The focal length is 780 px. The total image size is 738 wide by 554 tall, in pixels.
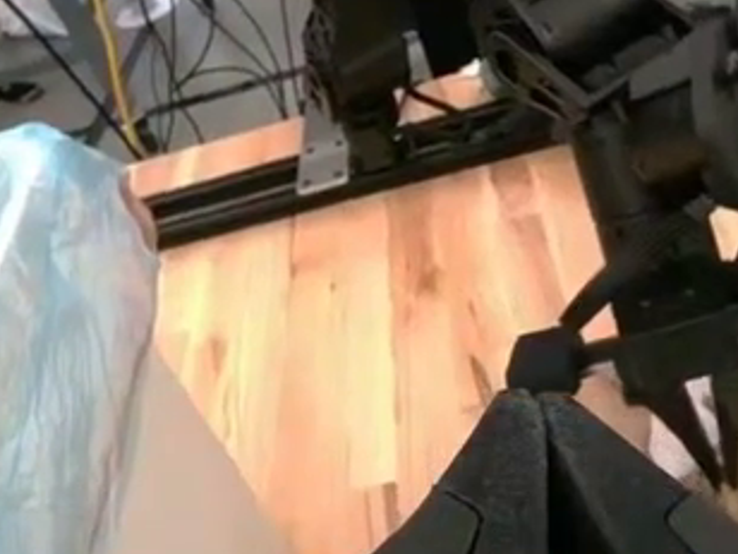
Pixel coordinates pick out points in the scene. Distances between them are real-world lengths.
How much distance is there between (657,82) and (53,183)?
0.241 metres

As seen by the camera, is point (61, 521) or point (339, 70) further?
point (339, 70)

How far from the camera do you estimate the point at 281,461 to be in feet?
1.798

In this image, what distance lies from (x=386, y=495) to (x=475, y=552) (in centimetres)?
45.1

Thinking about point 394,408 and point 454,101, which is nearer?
point 394,408

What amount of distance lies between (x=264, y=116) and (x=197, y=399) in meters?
2.038

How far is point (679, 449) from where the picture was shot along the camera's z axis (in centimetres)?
43.7

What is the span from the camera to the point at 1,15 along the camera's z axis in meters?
2.655

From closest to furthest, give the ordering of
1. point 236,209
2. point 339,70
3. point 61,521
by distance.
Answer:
1. point 61,521
2. point 339,70
3. point 236,209

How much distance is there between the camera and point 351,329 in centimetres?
62.1

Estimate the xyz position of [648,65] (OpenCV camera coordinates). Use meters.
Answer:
(0.118, -0.089, 0.318)

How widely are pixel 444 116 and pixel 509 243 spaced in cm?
18.7

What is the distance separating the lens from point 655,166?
1.073 feet

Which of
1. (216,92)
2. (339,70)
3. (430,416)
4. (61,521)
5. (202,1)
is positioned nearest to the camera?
(61,521)

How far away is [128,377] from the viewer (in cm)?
29.0

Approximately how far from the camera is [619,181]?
355mm

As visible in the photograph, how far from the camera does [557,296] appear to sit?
1.872ft

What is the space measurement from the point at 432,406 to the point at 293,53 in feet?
8.254

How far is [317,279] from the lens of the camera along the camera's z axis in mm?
681

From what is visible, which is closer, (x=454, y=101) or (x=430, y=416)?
(x=430, y=416)

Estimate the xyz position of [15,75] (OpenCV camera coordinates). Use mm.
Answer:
(-1109, -638, 2659)

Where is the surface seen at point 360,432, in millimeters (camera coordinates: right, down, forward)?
(-4, 108, 542)

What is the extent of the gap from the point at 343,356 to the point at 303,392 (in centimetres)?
4.1
